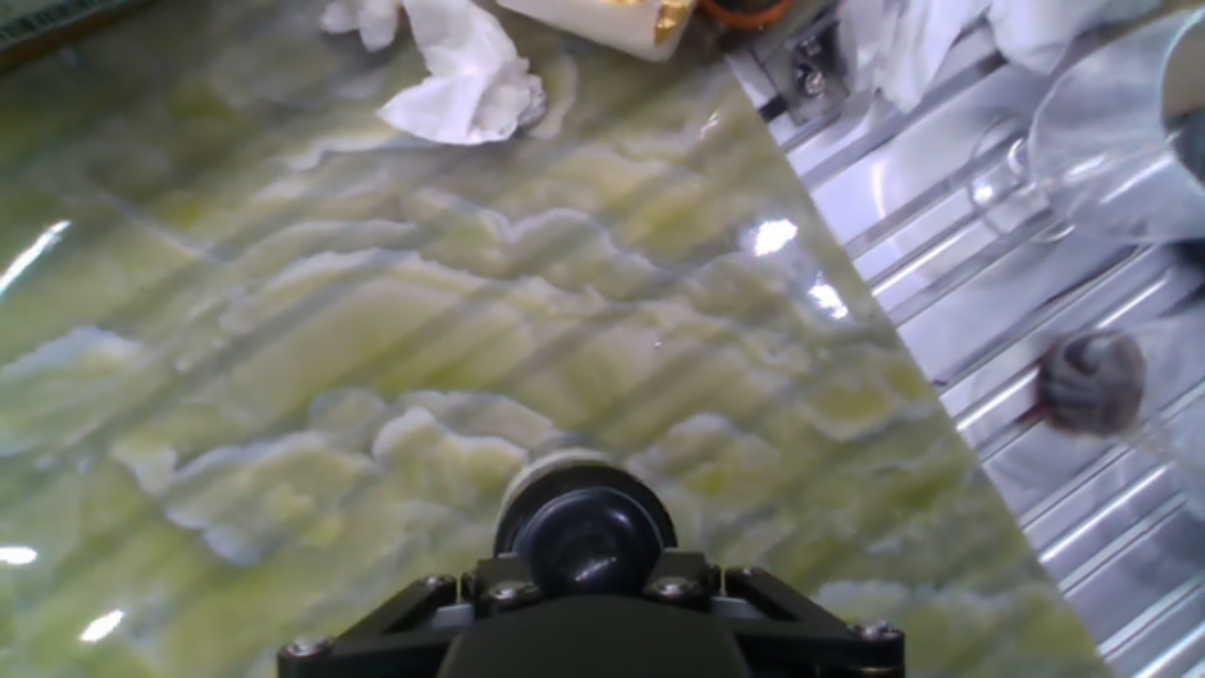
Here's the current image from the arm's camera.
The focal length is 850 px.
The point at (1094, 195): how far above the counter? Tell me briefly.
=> Measured up from the counter, the point at (1094, 195) is at 3.1 in.
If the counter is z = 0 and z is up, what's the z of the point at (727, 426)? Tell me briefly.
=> Measured up from the counter, the point at (727, 426) is at 0.0 in.
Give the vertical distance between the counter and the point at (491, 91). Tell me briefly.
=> Relative to the counter, the height of the point at (491, 91) is 0.8 in.
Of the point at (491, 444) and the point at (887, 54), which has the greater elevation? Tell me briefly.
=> The one that's higher is the point at (887, 54).
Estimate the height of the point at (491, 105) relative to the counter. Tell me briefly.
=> Measured up from the counter, the point at (491, 105) is at 0.7 in.
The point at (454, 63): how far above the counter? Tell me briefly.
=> The point at (454, 63) is 0.7 in above the counter.
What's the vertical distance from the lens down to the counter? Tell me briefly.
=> The camera is 15.9 in above the counter.
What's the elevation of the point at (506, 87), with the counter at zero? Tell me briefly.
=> Measured up from the counter, the point at (506, 87) is at 0.7 in.
